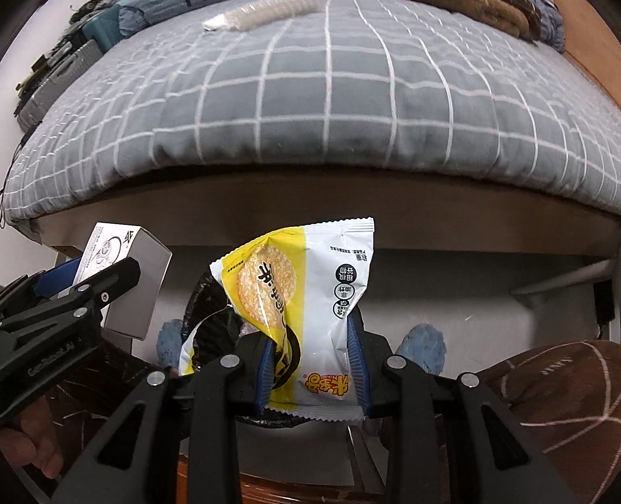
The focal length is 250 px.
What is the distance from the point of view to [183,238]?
14.88 inches

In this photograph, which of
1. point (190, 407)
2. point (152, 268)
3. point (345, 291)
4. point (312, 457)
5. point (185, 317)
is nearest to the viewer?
point (190, 407)

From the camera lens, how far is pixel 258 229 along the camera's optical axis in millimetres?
338

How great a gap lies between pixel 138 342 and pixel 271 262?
2.496 feet

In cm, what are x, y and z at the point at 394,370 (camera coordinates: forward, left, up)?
(7.1, -2.7, -3.8)

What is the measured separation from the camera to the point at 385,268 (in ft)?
2.011

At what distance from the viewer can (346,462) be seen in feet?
1.478

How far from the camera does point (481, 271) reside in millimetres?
580

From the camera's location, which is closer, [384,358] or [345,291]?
[384,358]

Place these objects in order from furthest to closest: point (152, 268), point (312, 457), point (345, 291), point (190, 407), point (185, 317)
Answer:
point (312, 457) → point (185, 317) → point (152, 268) → point (345, 291) → point (190, 407)

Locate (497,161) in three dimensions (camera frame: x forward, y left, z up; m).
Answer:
(0.155, -0.158, 0.078)

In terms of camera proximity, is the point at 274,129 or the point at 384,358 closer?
the point at 384,358

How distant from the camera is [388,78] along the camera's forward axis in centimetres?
14.8

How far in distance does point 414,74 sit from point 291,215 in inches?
8.21

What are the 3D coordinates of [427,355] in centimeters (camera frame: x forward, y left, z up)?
(47.9, -26.3, -23.4)

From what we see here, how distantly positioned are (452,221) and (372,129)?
18.6cm

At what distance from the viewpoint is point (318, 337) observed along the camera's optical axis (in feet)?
0.349

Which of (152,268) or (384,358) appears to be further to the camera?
(152,268)

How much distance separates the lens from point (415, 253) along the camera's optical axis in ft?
2.030

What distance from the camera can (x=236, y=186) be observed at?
0.247 meters

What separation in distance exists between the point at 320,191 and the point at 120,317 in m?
0.211

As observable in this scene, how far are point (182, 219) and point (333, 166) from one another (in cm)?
22.7

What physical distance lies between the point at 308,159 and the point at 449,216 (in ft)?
0.630
